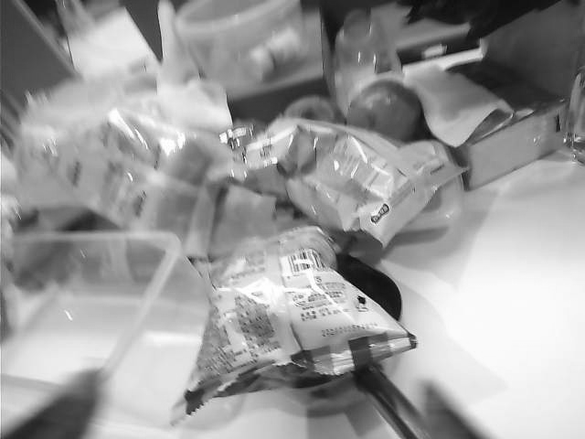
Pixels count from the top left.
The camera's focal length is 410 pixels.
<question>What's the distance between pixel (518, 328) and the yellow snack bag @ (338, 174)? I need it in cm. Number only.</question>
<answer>17.6</answer>
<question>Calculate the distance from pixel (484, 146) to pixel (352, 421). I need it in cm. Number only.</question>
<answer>25.6</answer>
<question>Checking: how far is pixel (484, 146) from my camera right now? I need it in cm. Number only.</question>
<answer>37.3</answer>
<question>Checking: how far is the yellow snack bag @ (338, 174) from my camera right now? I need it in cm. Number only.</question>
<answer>33.8</answer>
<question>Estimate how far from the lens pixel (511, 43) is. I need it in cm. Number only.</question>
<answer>39.9</answer>
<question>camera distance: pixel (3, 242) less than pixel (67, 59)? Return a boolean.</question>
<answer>true</answer>
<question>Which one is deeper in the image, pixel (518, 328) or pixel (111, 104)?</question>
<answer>pixel (111, 104)</answer>
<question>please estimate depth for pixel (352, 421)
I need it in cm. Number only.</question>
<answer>30.1</answer>
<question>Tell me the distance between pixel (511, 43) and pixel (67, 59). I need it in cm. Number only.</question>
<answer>81.8</answer>
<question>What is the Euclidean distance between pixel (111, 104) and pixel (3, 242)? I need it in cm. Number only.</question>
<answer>28.2</answer>
